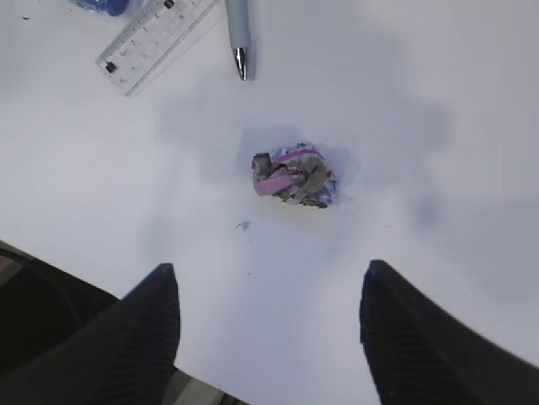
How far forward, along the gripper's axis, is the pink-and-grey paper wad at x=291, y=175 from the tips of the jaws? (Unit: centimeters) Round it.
Around 10 cm.

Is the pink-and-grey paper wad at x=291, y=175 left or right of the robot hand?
Right.

